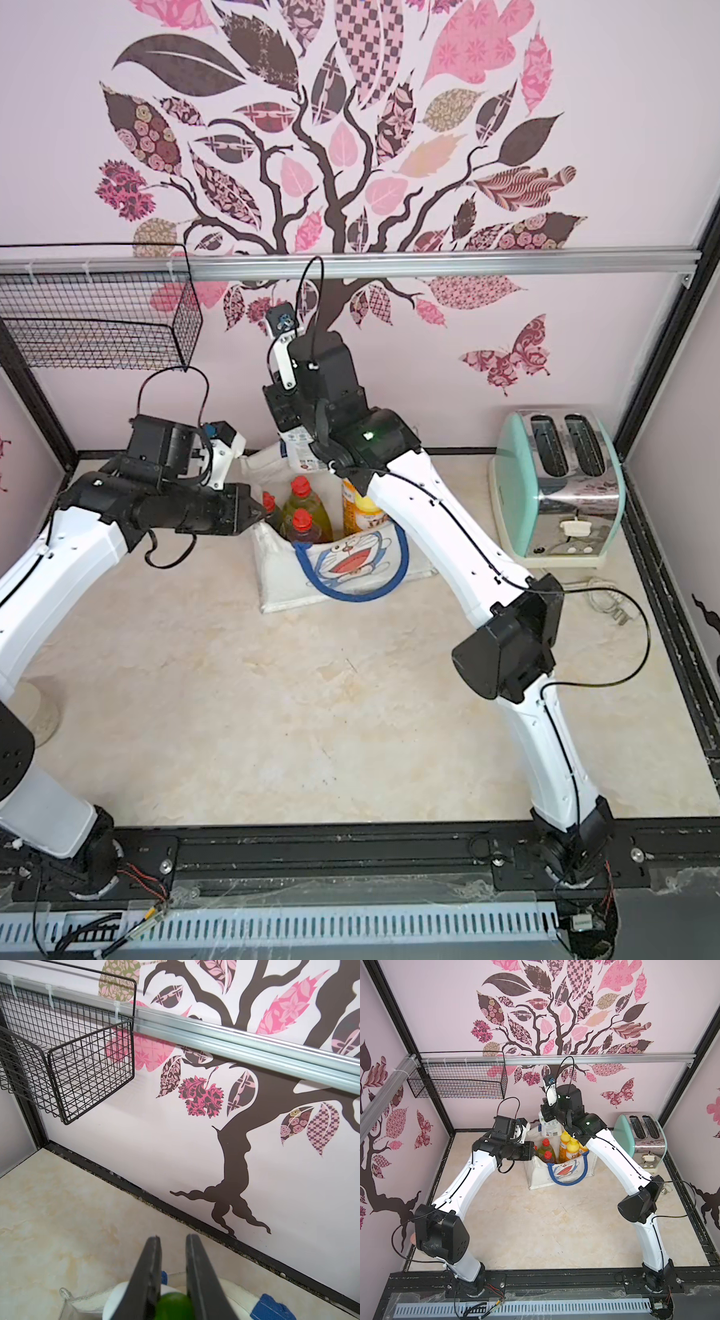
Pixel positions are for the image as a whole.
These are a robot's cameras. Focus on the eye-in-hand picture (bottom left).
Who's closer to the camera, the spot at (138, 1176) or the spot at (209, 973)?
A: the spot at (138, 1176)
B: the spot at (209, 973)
B
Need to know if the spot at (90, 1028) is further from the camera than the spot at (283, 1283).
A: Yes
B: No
B
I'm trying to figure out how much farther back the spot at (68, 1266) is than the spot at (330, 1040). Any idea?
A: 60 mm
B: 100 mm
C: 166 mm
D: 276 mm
C
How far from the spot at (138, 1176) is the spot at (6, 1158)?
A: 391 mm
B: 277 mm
A
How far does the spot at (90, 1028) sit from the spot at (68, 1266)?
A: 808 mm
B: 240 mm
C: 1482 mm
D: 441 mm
D
